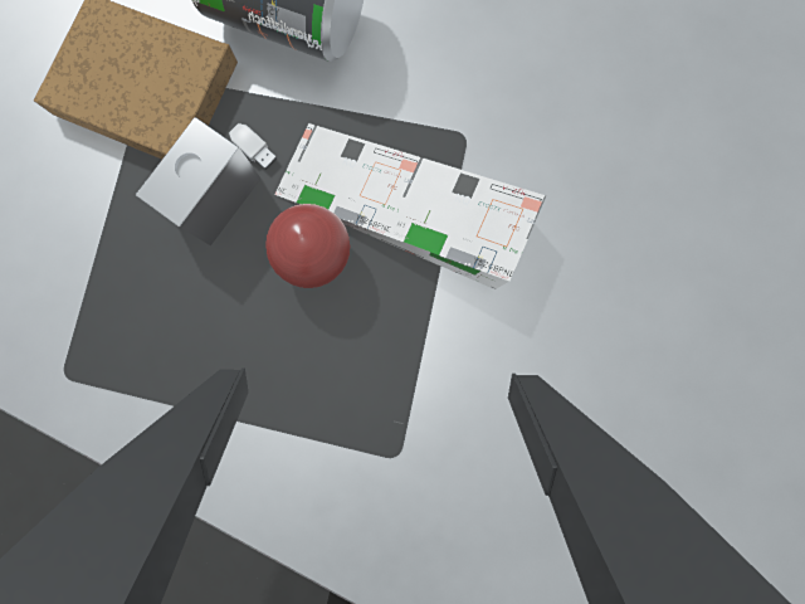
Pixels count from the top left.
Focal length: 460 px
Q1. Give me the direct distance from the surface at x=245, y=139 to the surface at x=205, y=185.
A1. 0.07 m

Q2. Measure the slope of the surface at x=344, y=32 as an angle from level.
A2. 90 deg

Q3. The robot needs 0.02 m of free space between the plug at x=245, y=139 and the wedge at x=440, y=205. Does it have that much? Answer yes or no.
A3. No

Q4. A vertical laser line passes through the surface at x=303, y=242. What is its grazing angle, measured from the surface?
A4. 82 deg

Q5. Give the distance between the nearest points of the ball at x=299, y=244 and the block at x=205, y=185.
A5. 0.04 m

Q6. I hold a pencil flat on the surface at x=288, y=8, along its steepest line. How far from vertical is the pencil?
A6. 36 deg

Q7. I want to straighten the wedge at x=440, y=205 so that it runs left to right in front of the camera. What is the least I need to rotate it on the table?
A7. 24 deg

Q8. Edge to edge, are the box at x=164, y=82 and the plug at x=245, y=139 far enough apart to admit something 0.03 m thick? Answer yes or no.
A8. No

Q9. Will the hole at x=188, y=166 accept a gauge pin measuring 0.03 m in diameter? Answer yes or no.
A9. No

